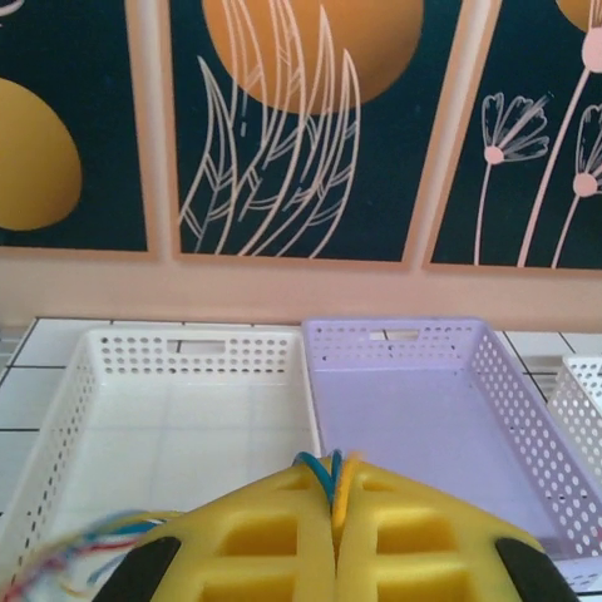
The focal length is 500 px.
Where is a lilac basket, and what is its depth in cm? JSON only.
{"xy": [425, 395], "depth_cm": 65.0}
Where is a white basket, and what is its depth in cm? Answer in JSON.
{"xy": [225, 385], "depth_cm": 62.2}
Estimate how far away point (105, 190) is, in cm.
60.0
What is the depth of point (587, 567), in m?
0.40
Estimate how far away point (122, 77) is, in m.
0.53
